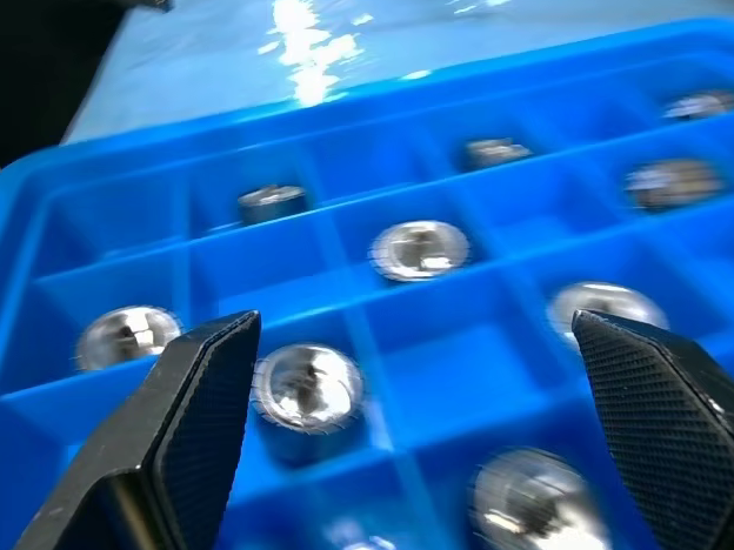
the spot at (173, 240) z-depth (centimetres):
21.1
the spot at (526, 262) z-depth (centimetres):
16.4
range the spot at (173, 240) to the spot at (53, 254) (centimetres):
4.8
